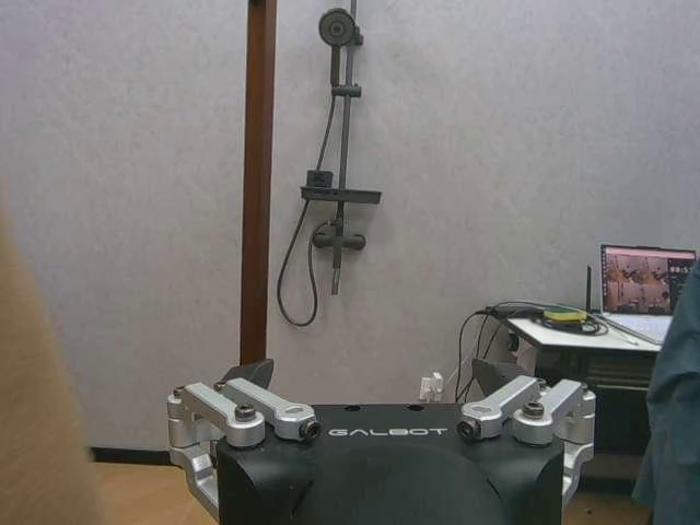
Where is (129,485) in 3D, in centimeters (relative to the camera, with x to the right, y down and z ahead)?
(-82.5, 80.2, 158.8)

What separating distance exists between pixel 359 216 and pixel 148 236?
0.790 meters

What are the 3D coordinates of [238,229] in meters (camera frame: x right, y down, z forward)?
(-0.418, -0.147, 1.595)

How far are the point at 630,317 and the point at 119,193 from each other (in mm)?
1812

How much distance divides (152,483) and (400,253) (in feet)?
4.152

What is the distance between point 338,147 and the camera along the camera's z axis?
1.555 meters

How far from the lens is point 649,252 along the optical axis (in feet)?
4.664

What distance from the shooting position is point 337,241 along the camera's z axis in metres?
1.515

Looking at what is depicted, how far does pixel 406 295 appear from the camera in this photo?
1.623 metres

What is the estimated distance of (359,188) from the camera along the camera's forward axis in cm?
157.7

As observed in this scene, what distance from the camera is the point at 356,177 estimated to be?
5.161ft

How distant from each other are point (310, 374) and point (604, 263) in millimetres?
1104

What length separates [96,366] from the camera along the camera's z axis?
166.4 cm

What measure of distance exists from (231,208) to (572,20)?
1383 mm

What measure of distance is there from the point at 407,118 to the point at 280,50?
509 mm

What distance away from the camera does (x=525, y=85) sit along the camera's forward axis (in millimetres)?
1529

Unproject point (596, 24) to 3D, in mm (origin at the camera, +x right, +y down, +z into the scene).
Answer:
(858, -858, 1502)

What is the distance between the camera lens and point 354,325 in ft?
5.371
